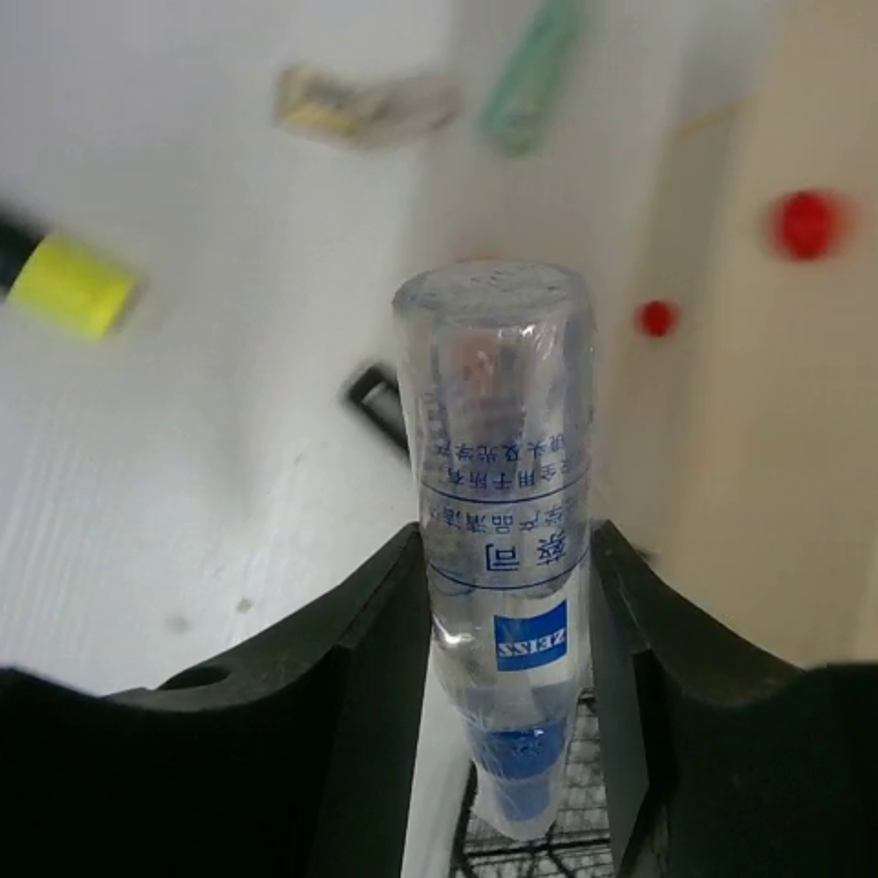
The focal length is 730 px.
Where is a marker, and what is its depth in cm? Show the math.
Location: (44, 273)
Edges: (11, 305), (43, 233)
Apparent span = √((43 - 11)² + (305 - 233)²) = 79 px
Physical span ≈ 3.0 cm
Distance = focal length × physical span / apparent span = 730 × 3.0 / 79 = 27.7 cm
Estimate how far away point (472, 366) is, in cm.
10.5
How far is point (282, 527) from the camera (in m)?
0.338
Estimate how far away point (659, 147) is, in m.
0.390
